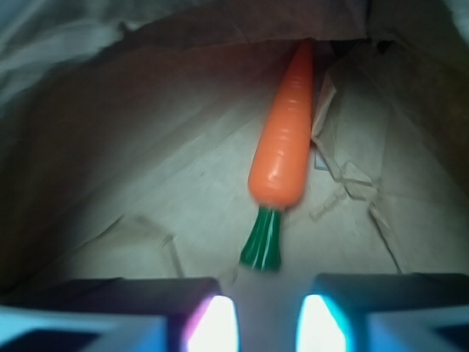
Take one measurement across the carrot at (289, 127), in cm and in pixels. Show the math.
Actual size ≈ 13.0 cm
Endpoints: (255, 268), (310, 45)
Size in the image = sqrt((310 - 255)^2 + (268 - 45)^2) = 230 px
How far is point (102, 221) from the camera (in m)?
0.154
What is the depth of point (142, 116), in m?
0.153
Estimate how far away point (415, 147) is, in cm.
15.6
